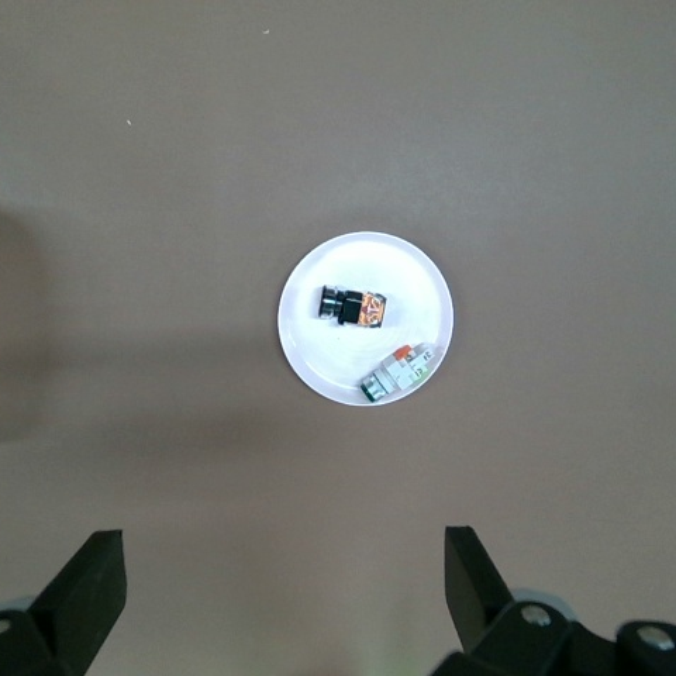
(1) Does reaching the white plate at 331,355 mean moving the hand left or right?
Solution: Right
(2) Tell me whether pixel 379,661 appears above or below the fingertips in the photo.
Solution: Below
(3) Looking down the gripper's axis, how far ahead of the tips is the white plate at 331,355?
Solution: 43.1 centimetres
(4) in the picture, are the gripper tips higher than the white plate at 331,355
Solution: No
